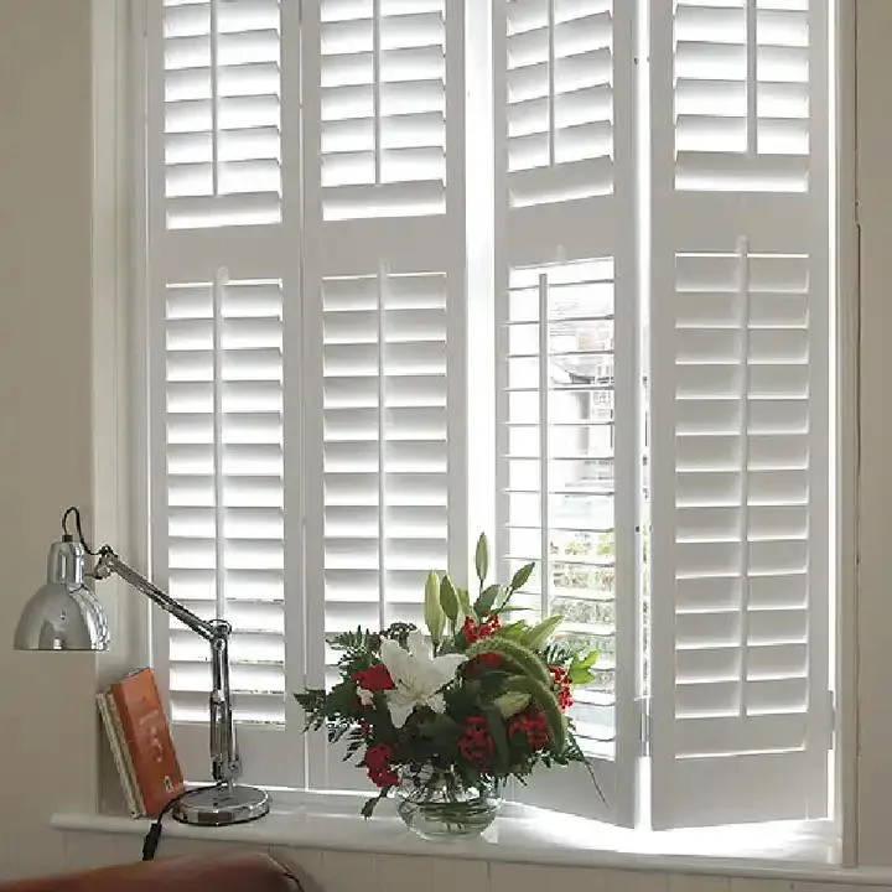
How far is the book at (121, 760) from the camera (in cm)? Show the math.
Opposite edges: (103, 691), (138, 818)
Physical size: about 21.2 cm
Apparent size = sqrt((138 - 103)^2 + (818 - 691)^2) = 132 px
Focal length: about 1330 px
Depth = focal length * physical size / apparent size = 1330 * 21.2 / 132 = 213.6 cm
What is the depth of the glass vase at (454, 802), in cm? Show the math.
Opposite edges: (396, 805), (501, 801)
Physical size: about 15.7 cm
Apparent size = sqrt((501 - 396)^2 + (805 - 801)^2) = 105 px
Depth = focal length * physical size / apparent size = 1330 * 15.7 / 105 = 198.9 cm
